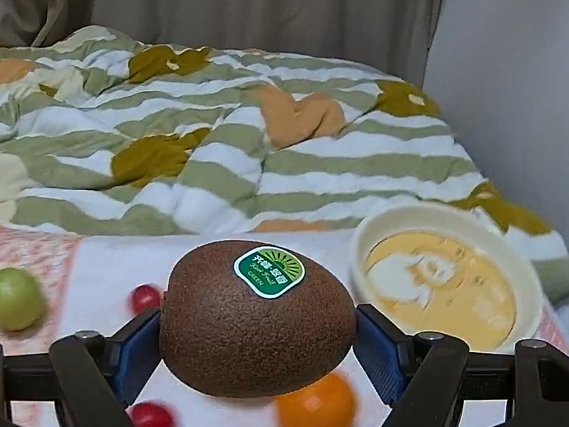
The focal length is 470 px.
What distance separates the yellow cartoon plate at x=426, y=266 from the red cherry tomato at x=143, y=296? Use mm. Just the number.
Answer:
276
